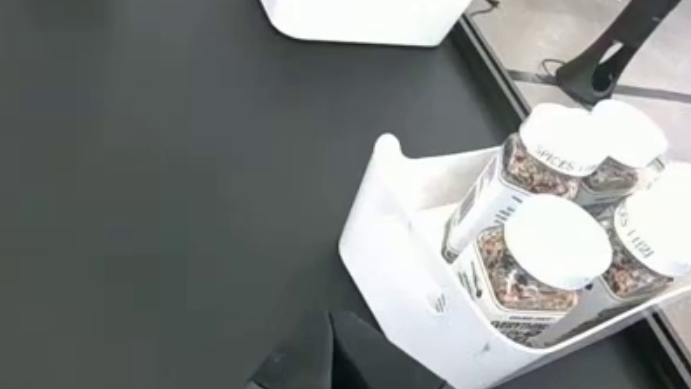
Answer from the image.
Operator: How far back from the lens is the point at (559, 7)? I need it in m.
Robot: around 2.906 m
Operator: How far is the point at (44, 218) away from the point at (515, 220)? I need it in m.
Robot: around 0.243 m
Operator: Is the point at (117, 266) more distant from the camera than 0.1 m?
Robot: yes
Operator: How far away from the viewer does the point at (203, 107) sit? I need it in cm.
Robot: around 40.1 cm
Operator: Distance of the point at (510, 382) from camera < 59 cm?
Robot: yes
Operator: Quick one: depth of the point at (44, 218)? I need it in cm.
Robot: around 29.4 cm
